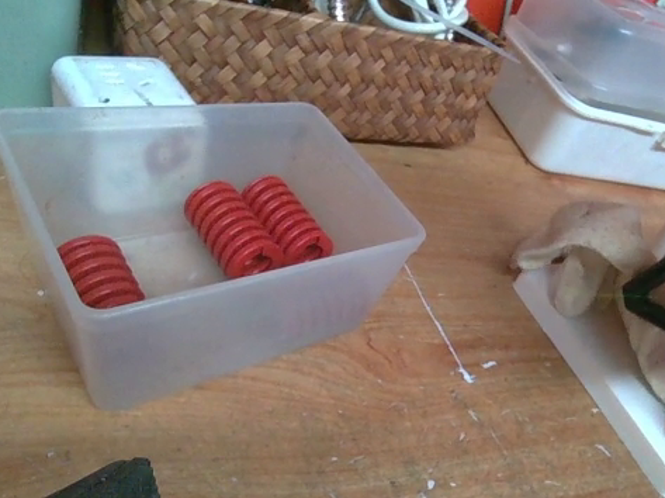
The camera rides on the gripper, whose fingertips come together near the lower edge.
The TCP must translate sideways to align with the shorter red spring at (238, 241), by 86 millimetres left.
The lateral move that lines the hand up with the large red coil spring at (302, 241) is 59 millimetres left.
Depth-wise, along the approach, the shorter red spring at (238, 241) lies in front of the fingers by 172 millimetres.
